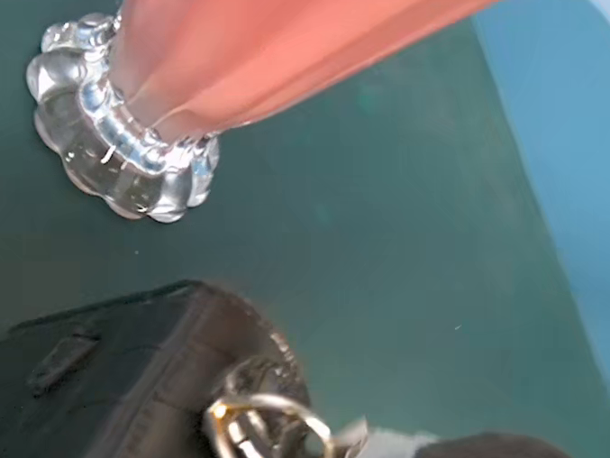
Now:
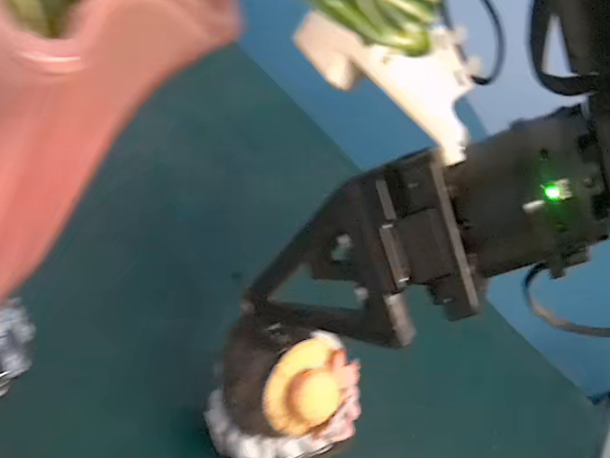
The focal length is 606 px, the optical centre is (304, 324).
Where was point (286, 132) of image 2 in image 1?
[464, 67]
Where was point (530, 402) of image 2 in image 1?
[587, 432]
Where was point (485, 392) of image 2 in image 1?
[556, 406]
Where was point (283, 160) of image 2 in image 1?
[456, 95]
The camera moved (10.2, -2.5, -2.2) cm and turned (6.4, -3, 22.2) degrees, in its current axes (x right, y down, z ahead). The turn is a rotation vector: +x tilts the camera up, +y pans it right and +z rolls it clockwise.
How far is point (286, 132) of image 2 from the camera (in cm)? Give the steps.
Same point in image 1: (464, 67)
Lens distortion: small, but non-square pixels can throw off triangulation
Depth ≈ 54.2 cm
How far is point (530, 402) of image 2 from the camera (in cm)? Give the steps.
Same point in image 1: (587, 432)
Lens distortion: small, but non-square pixels can throw off triangulation
Depth ≈ 52.7 cm
